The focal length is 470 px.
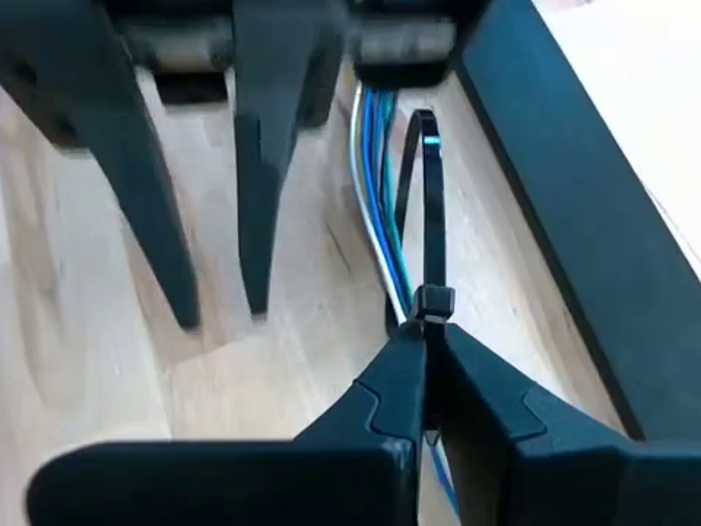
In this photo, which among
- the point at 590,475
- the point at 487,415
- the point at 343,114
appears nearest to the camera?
the point at 590,475

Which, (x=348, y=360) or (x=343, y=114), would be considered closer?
(x=348, y=360)

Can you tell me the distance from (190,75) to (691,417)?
19.6cm

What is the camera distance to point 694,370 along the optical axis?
0.529ft

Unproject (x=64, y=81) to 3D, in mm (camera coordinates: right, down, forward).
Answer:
(-62, -39, 107)

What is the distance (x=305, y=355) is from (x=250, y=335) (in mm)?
23

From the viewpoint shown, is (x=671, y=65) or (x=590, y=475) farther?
(x=671, y=65)

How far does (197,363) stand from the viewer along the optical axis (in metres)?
0.181

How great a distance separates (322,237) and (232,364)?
0.200 feet

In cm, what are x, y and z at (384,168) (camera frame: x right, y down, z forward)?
(1.5, -4.1, 20.4)

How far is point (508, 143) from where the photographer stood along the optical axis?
0.665 ft

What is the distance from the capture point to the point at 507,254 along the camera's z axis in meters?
0.190

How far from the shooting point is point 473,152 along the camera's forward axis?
211 millimetres

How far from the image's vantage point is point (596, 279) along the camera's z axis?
0.176 meters

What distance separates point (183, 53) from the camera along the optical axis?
0.419ft

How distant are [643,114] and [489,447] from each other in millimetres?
214

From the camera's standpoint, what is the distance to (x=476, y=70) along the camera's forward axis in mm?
219

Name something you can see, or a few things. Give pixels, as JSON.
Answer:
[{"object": "cables", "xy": [380, 190]}, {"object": "black zip tie", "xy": [430, 219]}]
